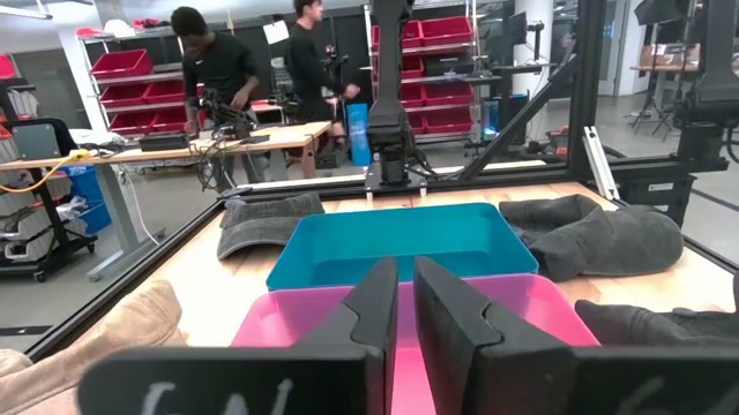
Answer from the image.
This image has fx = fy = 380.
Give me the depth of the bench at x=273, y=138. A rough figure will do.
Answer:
Depth: 226 cm.
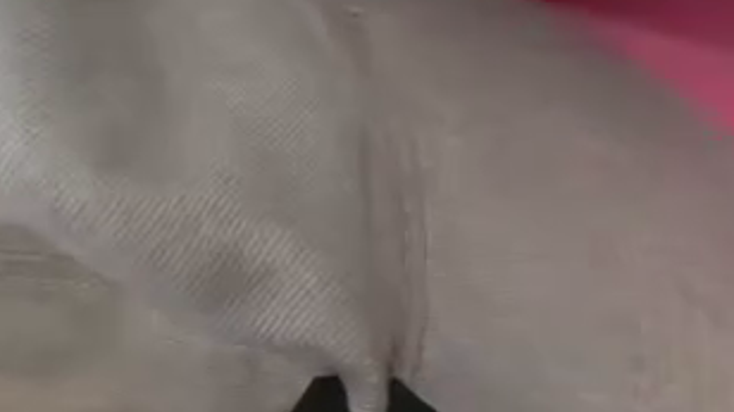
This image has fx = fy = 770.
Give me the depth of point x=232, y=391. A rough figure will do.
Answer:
Depth: 11 cm.
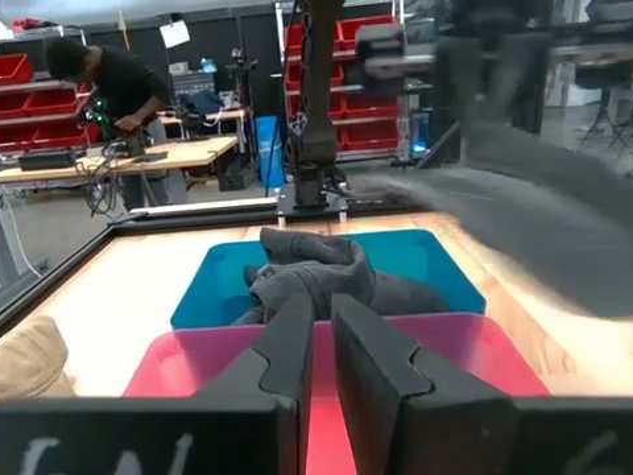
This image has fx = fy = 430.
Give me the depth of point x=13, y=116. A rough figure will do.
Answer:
Depth: 417 cm.
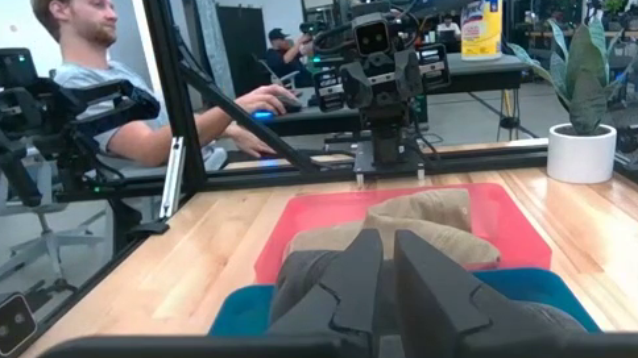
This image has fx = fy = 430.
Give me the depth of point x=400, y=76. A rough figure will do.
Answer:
Depth: 54 cm.
